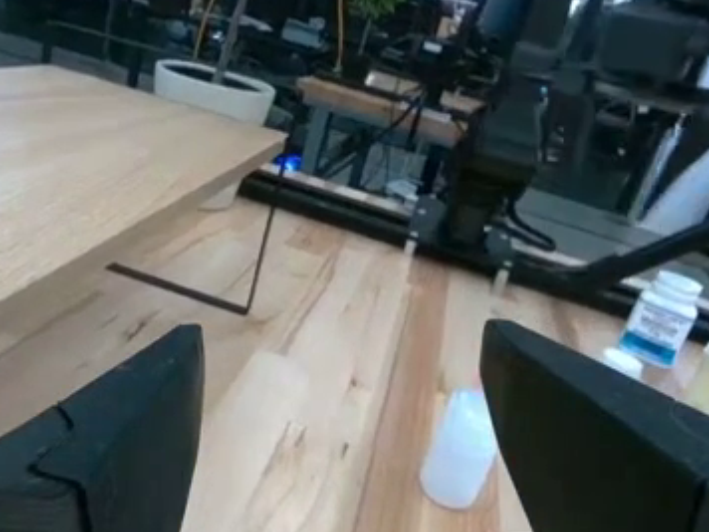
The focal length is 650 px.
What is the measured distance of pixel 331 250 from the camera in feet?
2.28

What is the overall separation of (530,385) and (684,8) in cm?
44.2

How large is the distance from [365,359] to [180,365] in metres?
0.42

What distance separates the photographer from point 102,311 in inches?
17.62

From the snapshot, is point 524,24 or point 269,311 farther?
point 524,24

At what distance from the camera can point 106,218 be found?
0.23m

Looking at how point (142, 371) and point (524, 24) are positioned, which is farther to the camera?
point (524, 24)

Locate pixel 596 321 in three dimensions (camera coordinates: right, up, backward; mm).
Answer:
(256, -59, -726)

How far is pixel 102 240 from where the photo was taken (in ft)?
0.70

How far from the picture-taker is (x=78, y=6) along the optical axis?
345.4cm

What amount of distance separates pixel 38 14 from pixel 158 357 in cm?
408.0

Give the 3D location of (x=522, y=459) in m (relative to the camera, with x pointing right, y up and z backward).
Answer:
(0.023, -0.027, -0.096)

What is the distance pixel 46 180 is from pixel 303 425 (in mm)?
222

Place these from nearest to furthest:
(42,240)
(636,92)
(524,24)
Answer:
1. (42,240)
2. (636,92)
3. (524,24)

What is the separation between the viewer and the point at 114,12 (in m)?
3.48

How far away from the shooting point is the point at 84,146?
0.30 metres

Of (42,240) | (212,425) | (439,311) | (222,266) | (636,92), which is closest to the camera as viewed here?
(42,240)

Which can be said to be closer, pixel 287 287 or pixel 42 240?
pixel 42 240

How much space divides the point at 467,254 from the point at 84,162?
53.4cm

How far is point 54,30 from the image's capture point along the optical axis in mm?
3492

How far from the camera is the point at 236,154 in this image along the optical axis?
0.37 metres

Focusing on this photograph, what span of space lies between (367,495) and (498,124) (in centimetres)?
45.9

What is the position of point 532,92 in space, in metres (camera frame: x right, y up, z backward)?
(0.184, 0.182, -0.694)
